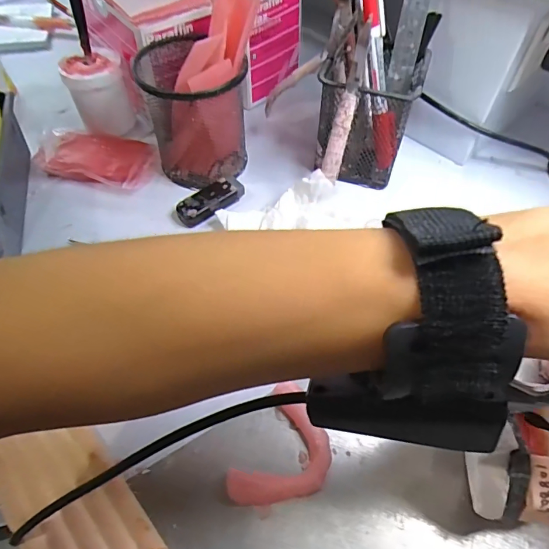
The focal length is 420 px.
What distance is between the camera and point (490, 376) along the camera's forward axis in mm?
110

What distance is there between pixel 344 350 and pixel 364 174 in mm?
297

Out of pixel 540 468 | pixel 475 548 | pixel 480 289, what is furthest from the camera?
pixel 475 548

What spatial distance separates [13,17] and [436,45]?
548mm

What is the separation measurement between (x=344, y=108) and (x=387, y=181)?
0.320 feet

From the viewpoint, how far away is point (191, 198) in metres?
0.361

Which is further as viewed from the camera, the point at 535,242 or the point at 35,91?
the point at 35,91

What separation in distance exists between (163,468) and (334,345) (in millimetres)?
185

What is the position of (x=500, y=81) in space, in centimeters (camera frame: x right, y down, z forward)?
(18.4, -15.7, 34.5)

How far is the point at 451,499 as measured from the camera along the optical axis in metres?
0.241

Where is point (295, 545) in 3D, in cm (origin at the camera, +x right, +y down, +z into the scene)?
(1.1, 14.5, 22.8)

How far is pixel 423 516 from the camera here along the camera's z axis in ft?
0.778

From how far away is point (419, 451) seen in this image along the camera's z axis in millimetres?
257

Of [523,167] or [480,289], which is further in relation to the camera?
[523,167]

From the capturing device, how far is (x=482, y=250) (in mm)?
107

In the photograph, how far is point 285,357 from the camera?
0.407 feet

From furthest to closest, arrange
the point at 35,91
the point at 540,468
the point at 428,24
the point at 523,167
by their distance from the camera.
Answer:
the point at 35,91
the point at 523,167
the point at 428,24
the point at 540,468

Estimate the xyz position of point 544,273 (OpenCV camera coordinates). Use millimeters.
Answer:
(68, 0, 107)

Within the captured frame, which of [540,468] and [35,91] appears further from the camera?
[35,91]

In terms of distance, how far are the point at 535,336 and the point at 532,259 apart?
0.020 m

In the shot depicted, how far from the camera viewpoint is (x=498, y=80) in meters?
0.346

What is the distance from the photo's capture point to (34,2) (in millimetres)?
618

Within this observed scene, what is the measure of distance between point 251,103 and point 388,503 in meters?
0.393
